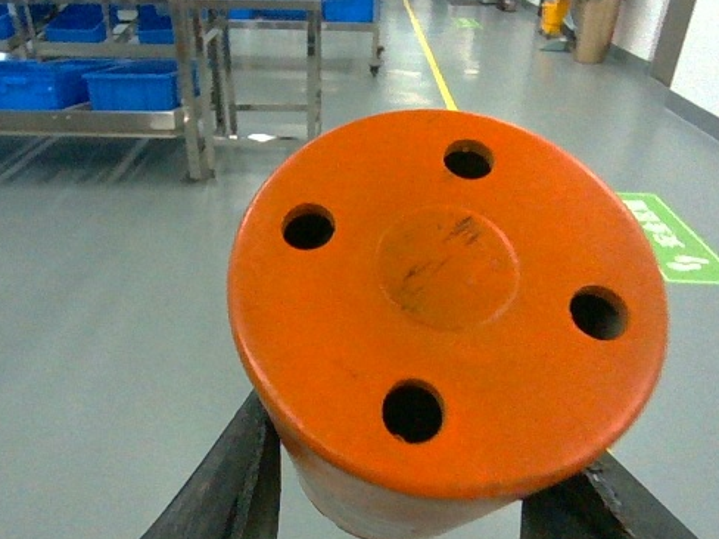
grip width for the orange cap ... 4.7 cm
lens-to-orange cap distance ... 6.2 cm
